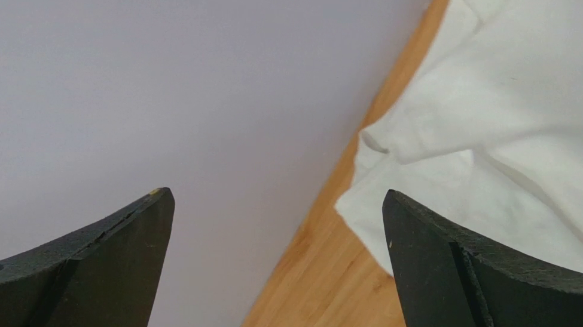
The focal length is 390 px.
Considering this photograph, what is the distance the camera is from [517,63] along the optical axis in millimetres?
268

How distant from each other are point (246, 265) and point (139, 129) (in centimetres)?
28.0

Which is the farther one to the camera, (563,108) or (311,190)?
(311,190)

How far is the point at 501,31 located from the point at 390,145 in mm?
134

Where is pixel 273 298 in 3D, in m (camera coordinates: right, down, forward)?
(-0.026, 0.190, 0.553)

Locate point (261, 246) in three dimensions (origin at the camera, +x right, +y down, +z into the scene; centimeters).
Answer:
(-4.0, 10.8, 50.5)

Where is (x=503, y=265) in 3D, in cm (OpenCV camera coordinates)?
(4.3, 2.1, 8.0)

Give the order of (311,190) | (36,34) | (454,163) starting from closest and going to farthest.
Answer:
(36,34) → (454,163) → (311,190)

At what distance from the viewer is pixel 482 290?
0.08m

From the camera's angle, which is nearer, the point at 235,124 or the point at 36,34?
the point at 36,34

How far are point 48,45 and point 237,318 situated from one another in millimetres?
517

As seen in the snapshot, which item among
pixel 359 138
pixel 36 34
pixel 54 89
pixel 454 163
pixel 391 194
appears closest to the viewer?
pixel 391 194

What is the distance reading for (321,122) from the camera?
38.3 centimetres

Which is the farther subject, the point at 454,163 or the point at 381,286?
the point at 381,286

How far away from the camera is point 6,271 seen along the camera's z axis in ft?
0.23

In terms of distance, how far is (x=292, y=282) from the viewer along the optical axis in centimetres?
51.3

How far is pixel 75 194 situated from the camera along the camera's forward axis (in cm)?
32.8

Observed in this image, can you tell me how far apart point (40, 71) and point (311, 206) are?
321 mm

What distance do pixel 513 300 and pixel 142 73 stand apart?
26.8 cm

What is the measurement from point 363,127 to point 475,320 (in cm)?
33.0

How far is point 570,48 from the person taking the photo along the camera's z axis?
24.1 centimetres

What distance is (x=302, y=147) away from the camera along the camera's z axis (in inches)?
15.71

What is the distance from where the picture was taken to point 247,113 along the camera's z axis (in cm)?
33.9
